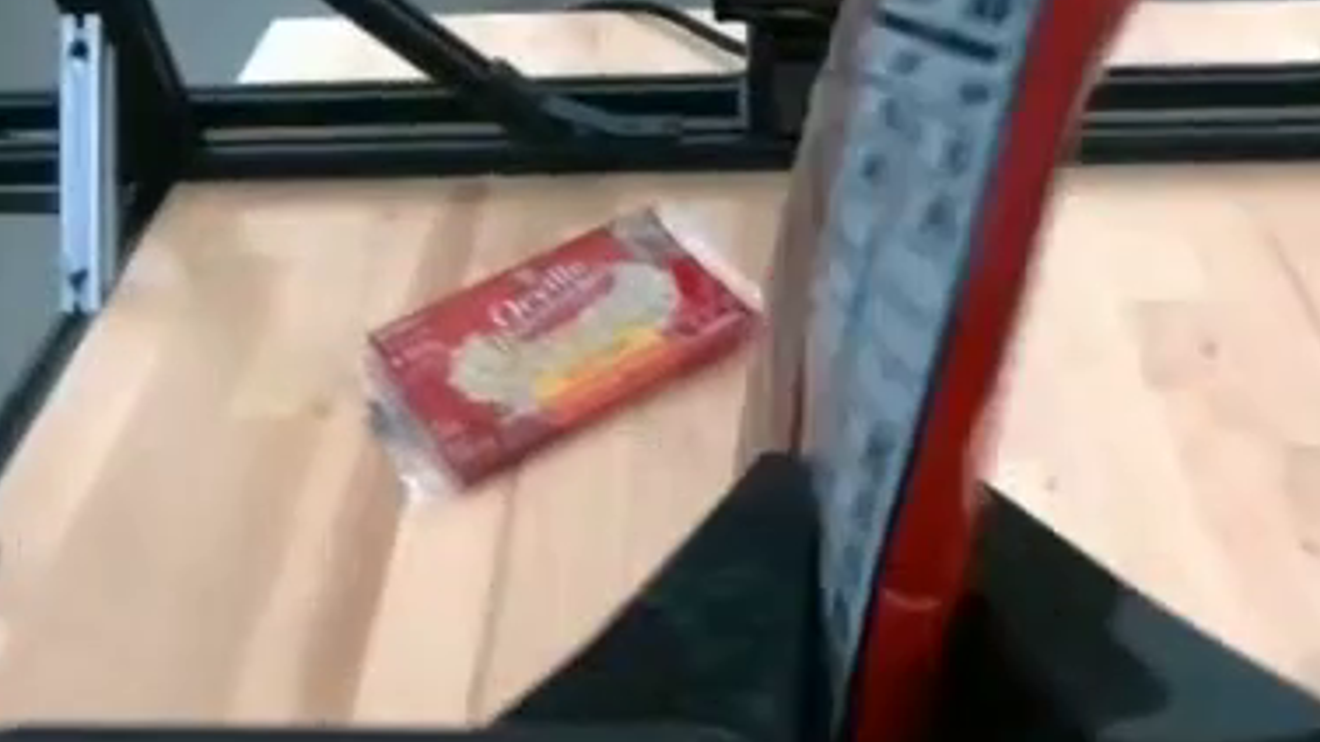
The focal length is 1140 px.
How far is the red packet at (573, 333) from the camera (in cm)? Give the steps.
True span ≈ 17.9 cm
Endpoints: (380, 430), (718, 261)
Span in pixels = √((718 − 380)² + (430 − 261)²) = 378 px
Distance from the camera = focal length × true span / span in pixels = 1140 × 17.9 / 378 = 54.0 cm
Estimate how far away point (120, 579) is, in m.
0.45
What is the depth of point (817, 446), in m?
0.10
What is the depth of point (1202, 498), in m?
0.46
